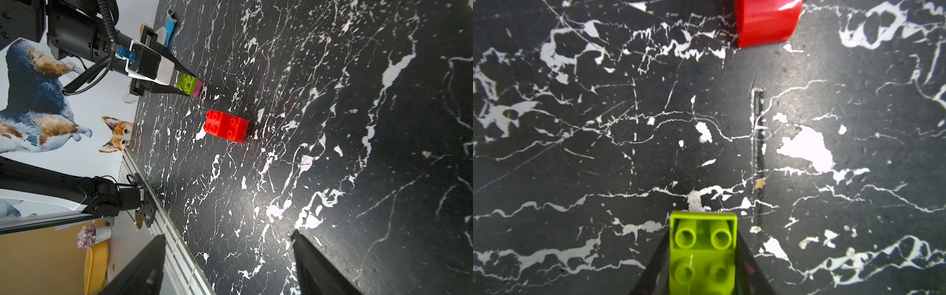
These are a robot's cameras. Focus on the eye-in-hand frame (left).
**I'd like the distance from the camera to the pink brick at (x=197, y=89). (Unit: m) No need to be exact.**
0.35 meters

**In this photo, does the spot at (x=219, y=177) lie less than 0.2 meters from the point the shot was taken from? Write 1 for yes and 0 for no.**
0

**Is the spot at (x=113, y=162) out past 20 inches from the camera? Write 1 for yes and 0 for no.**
1

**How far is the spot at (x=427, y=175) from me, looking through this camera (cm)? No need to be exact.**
13 centimeters

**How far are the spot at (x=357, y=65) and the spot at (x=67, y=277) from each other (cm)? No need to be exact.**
132 centimeters

